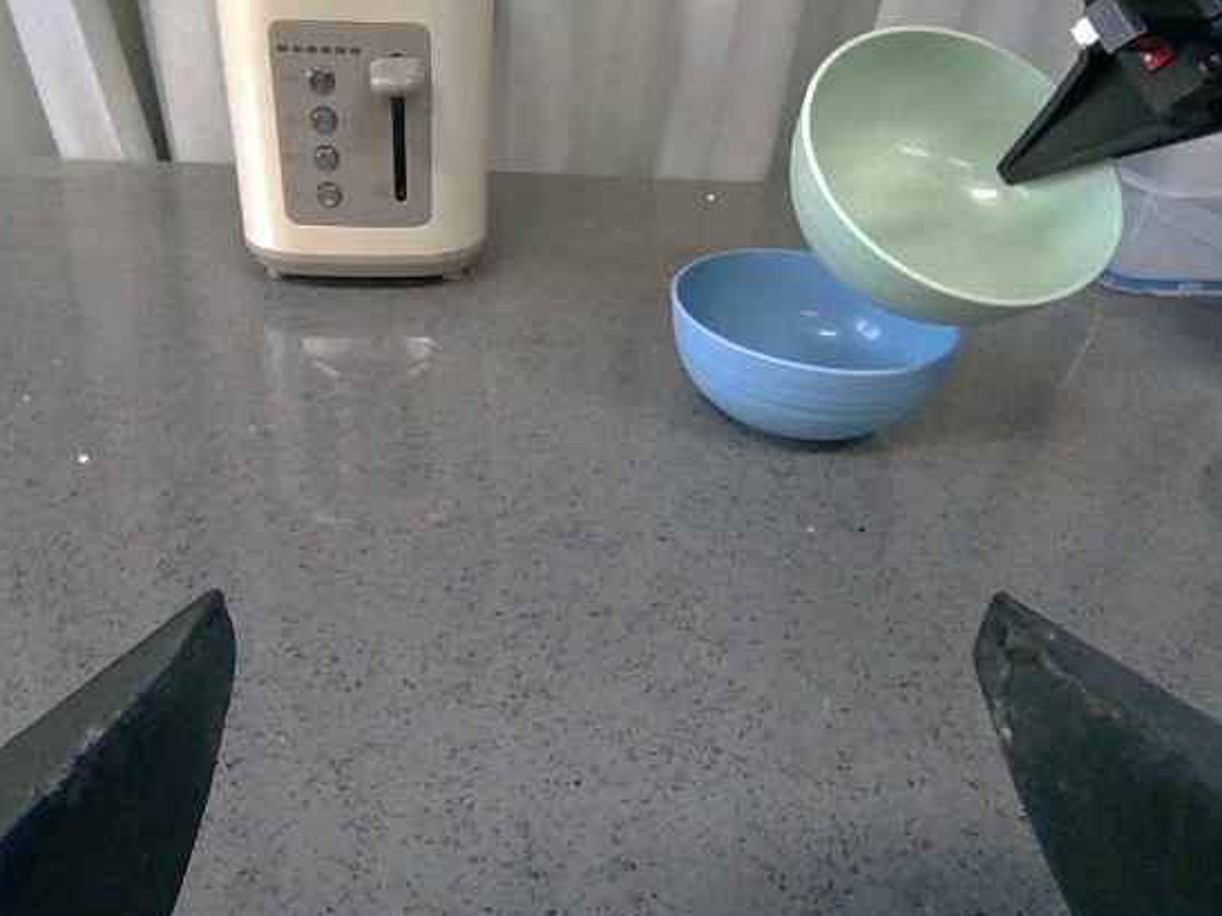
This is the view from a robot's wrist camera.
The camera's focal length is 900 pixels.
> If this photo were mirrored side-to-side, on which side of centre would the toaster be: left or right?
right
> One statement says the toaster is right of the image centre; another says it is left. Which should be accepted, the second or the first?
the second
